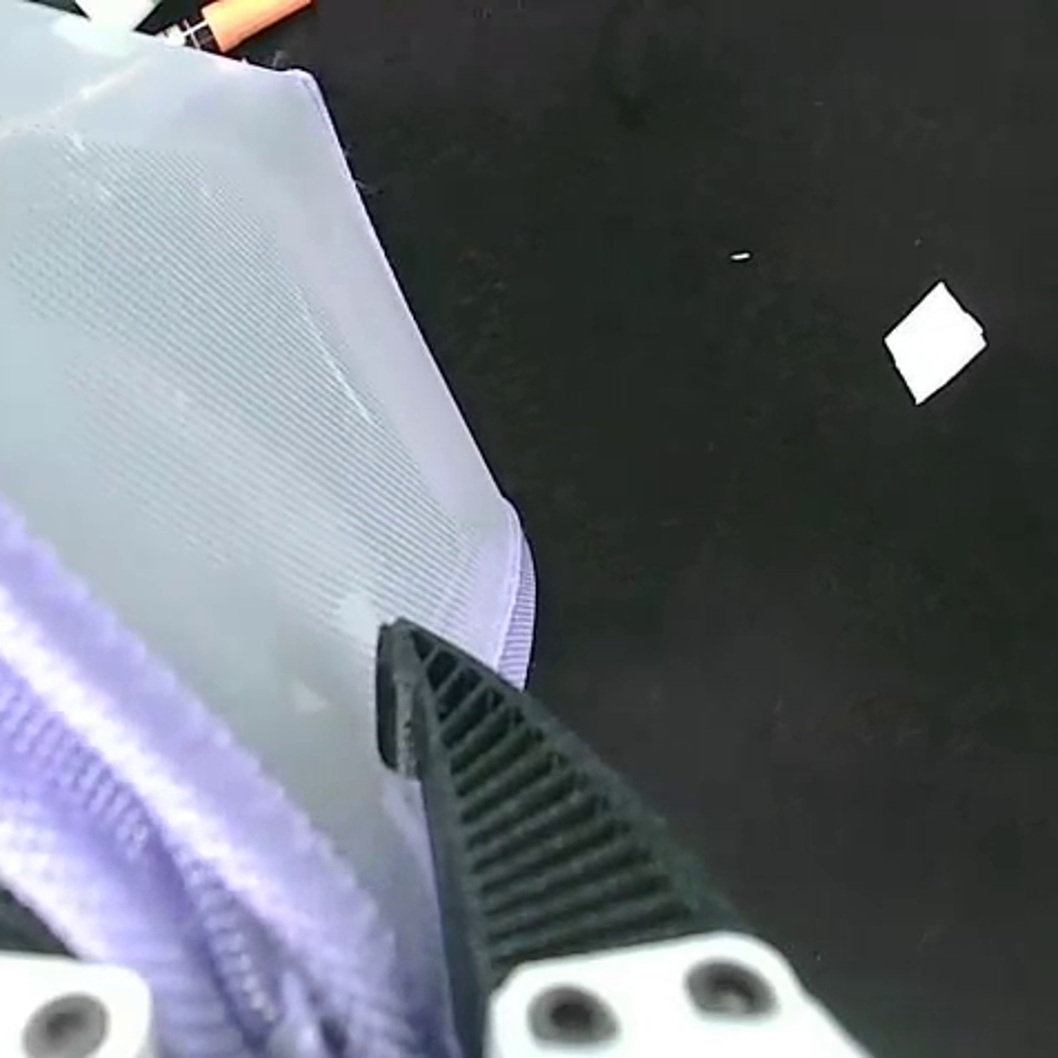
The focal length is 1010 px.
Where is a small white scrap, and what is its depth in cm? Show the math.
Position in the image: (936, 343)
Endpoints: (901, 370), (966, 312)
Size in the image = √((966 - 901)² + (370 - 312)²) = 87 px
Real size ≈ 2.2 cm
Distance = focal length · real size / size in the image = 1010 · 2.2 / 87 = 25.5 cm
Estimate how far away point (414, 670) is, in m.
0.126
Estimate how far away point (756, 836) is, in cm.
27.7
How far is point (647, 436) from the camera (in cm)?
26.1
